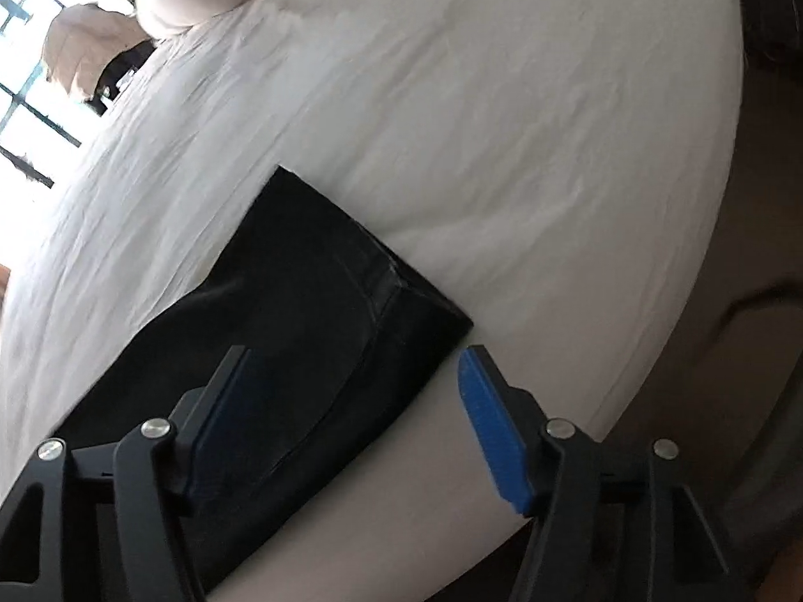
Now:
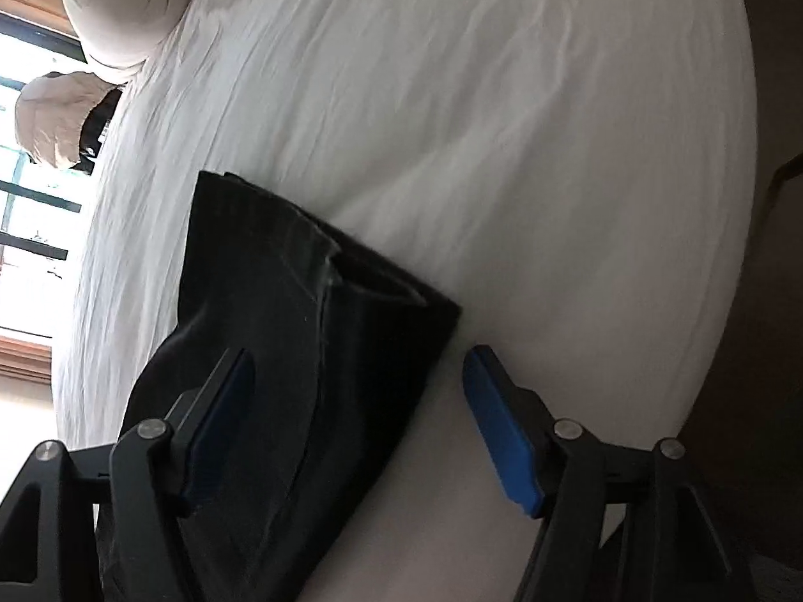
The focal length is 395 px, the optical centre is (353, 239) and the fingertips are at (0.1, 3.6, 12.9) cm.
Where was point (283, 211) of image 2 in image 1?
[348, 224]
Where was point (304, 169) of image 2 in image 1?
[367, 195]
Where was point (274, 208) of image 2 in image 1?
[339, 218]
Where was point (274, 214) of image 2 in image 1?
[337, 222]
